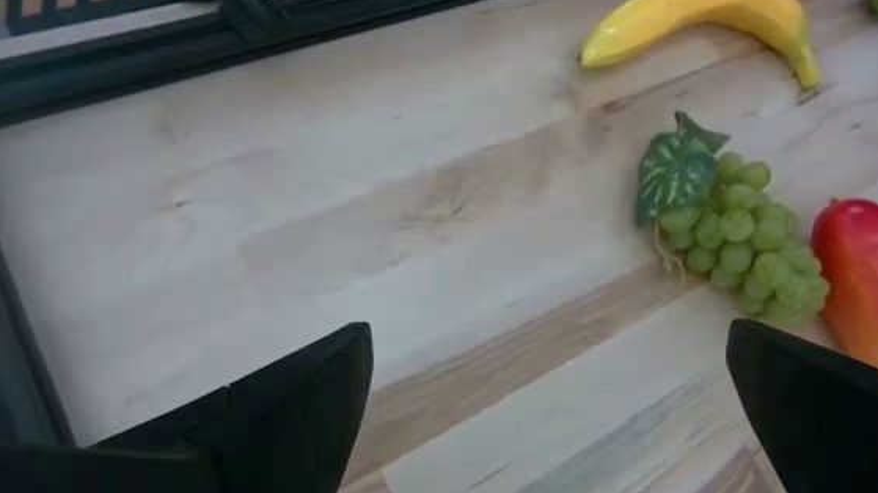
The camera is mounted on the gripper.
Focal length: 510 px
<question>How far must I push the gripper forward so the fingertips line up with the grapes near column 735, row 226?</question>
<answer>about 17.3cm</answer>
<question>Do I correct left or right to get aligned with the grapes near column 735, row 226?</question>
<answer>right</answer>
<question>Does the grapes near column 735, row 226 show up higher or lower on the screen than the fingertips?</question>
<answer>higher</answer>
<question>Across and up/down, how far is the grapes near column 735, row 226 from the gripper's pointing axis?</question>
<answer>right 11.7cm / down 2.4cm</answer>
